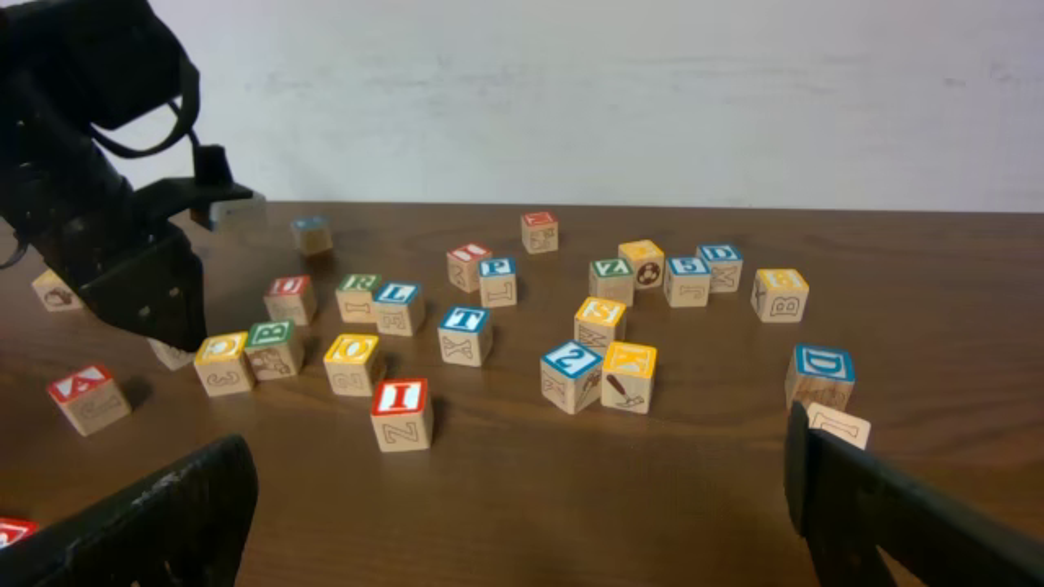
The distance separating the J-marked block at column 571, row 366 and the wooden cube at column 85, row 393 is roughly 0.304 m.
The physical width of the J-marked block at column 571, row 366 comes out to 0.037 m.
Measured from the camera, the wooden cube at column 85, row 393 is 0.328 m away.
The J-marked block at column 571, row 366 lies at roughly 0.324 m from the camera.
